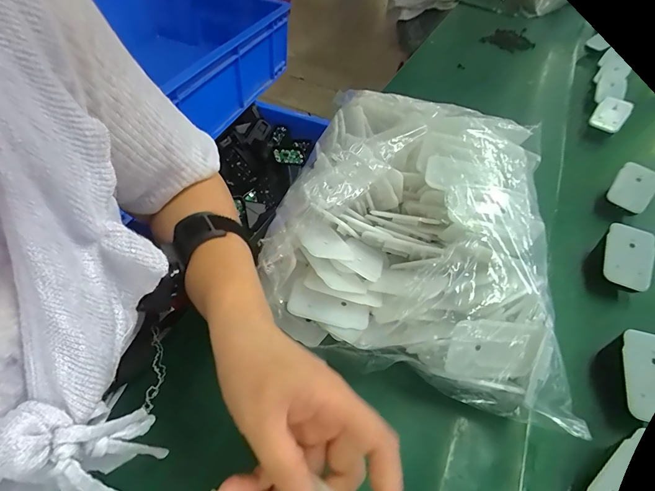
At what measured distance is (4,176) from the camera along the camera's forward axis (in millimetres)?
133

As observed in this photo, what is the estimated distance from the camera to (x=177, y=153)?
0.272 meters

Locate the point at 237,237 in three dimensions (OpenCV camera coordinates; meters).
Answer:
(-0.072, -0.006, 0.279)

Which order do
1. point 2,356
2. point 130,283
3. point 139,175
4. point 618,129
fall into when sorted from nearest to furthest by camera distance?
point 2,356, point 130,283, point 139,175, point 618,129

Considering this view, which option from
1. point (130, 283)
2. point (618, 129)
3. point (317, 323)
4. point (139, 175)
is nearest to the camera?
point (130, 283)

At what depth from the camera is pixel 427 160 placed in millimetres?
325

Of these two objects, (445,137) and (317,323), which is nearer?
(317,323)

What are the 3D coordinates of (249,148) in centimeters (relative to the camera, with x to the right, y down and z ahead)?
(-15.4, -19.2, 69.4)

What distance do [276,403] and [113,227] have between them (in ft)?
0.406

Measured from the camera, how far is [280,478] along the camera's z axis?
0.603ft

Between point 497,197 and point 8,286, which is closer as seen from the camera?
point 8,286

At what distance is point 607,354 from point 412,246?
0.614ft

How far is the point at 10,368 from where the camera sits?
14.8 centimetres

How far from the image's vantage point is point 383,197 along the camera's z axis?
358mm

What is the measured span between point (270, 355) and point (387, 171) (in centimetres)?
20.7

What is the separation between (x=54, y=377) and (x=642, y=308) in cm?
48.1

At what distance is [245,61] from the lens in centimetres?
66.8

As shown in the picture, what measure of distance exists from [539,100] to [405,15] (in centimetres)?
73.4

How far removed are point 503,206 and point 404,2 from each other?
37.72 inches

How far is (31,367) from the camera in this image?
0.494 feet

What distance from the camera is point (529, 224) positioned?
0.284 metres

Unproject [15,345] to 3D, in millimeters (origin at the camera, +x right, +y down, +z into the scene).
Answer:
(-133, 42, 149)

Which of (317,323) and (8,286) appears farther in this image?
(317,323)
